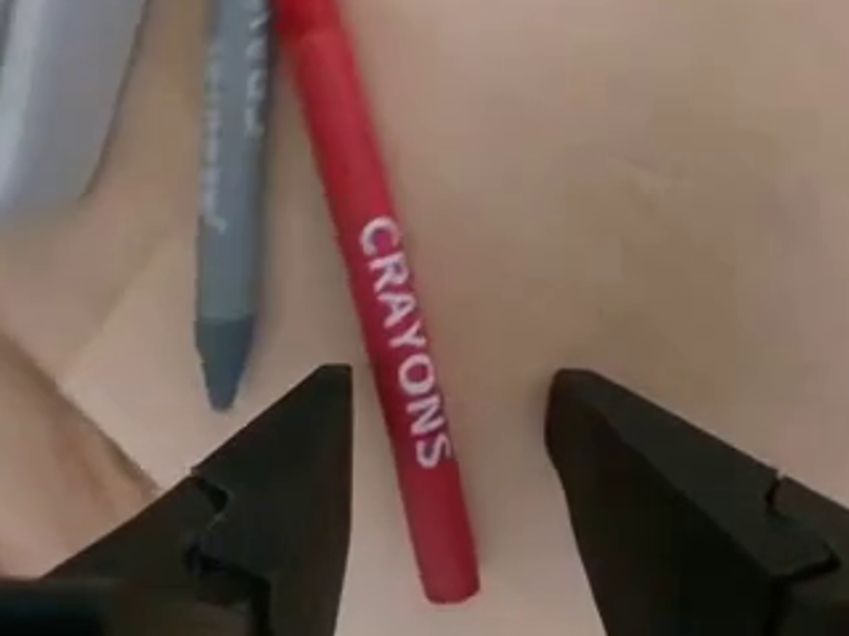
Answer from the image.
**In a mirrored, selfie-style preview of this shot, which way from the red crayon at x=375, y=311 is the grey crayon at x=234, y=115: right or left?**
Right

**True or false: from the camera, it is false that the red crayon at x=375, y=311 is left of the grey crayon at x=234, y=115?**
True

